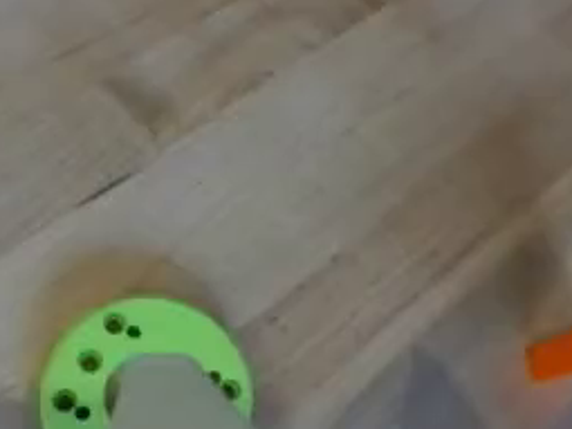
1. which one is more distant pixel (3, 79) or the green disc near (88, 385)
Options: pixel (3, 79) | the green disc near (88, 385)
pixel (3, 79)
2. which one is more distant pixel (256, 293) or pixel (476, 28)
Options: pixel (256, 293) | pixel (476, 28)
pixel (476, 28)
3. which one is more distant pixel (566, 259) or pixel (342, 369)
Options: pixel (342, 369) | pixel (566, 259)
pixel (566, 259)
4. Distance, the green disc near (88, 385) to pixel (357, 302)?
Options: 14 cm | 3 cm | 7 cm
14 cm
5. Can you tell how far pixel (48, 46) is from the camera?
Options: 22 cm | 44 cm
44 cm
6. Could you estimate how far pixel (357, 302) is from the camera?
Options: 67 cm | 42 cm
42 cm
